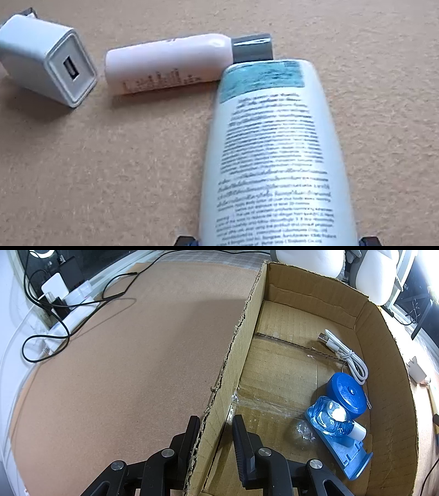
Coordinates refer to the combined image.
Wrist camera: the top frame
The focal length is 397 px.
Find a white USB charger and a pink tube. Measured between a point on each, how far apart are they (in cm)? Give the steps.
White USB charger: pixel (46, 68), depth ≈ 14.4 cm
Pink tube: pixel (171, 68), depth ≈ 15.6 cm
Gap across the image ≈ 5.3 cm
Depth gap = 15.6 - 14.4 = 1.2 cm
Total distance = sqrt(gap across the image^2 + depth gap^2) = sqrt(5.3^2 + 1.2^2) = 5.4 cm
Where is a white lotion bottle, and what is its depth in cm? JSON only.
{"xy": [277, 186], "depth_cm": 10.9}
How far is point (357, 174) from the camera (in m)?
0.14
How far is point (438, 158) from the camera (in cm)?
14.7
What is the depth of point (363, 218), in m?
0.14
